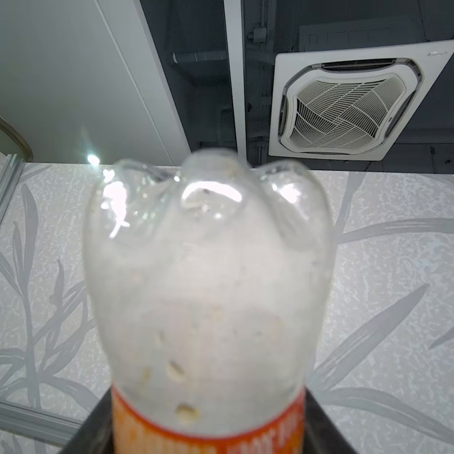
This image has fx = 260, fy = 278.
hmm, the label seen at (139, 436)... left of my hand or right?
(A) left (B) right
A
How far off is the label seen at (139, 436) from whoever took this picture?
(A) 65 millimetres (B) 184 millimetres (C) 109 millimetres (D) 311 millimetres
A
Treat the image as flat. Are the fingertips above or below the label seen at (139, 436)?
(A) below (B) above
B
